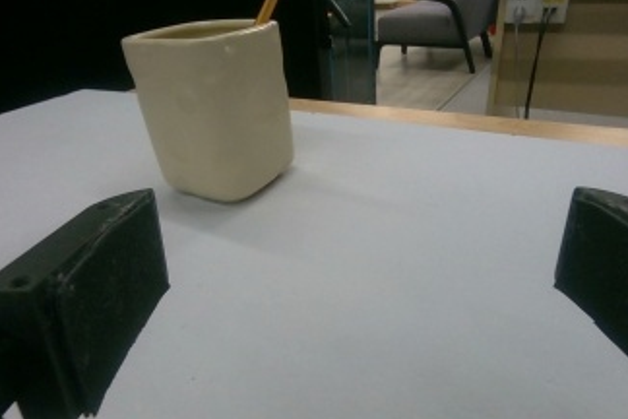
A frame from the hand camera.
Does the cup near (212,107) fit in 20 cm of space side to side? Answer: Yes
